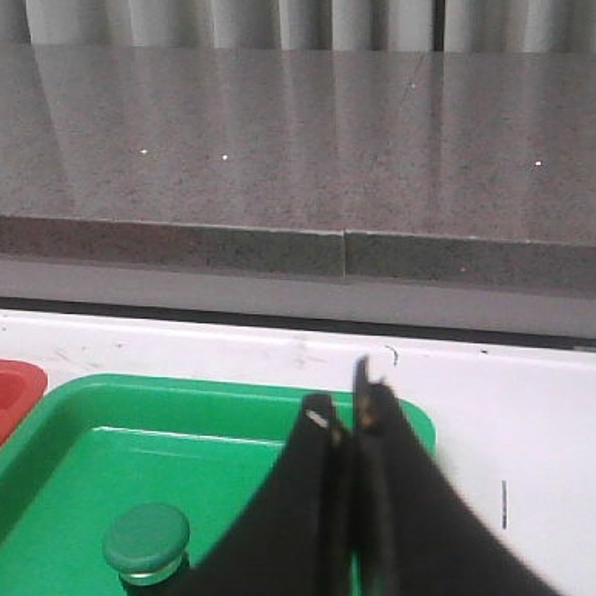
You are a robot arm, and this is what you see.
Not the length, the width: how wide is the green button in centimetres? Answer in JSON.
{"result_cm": 3.6}
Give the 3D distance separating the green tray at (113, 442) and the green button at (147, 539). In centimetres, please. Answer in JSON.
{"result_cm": 18.0}
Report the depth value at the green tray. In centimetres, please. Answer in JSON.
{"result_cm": 50.5}
